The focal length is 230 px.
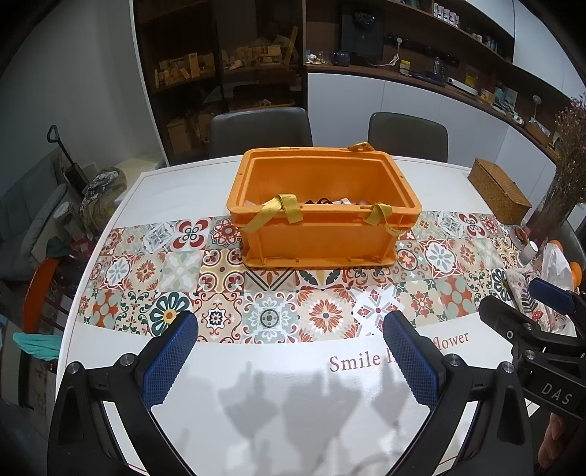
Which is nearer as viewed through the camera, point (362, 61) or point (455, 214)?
point (455, 214)

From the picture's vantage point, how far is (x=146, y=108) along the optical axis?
1127 mm

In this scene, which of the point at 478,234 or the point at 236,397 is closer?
the point at 236,397

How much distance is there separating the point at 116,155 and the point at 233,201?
184.1cm

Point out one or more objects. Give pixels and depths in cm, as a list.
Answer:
- tiled runner [219,271]: 41.7 cm
- table [205,182]: 60.9 cm

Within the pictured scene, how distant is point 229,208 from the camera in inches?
12.09

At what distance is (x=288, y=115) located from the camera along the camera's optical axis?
719 mm

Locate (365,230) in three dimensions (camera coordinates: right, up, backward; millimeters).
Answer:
(118, 29, -339)

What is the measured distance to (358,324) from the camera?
0.34 m

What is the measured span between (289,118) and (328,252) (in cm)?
59.1

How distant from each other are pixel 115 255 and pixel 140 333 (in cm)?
24.8

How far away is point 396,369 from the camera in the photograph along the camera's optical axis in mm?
290

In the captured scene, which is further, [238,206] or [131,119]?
[131,119]

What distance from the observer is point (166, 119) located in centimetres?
104.1

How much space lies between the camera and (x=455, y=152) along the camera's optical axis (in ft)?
3.65

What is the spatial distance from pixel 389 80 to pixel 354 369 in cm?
122.8

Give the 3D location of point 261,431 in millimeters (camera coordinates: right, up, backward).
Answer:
(-41, -261, -242)

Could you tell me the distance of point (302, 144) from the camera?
778 mm
